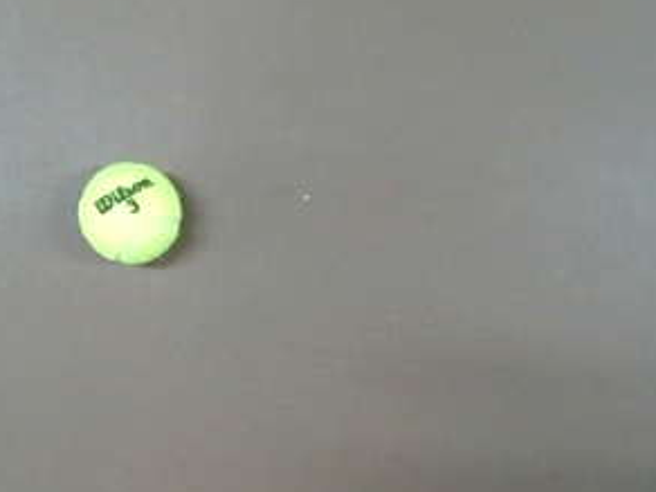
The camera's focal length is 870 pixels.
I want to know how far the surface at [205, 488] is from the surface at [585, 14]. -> 0.435 meters
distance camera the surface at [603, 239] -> 0.651 meters
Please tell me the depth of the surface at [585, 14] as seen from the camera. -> 0.649 meters
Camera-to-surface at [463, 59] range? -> 0.642 meters
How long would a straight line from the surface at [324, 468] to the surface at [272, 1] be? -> 0.338 meters
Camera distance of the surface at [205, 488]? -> 0.627 meters
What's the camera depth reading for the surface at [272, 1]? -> 0.631 meters
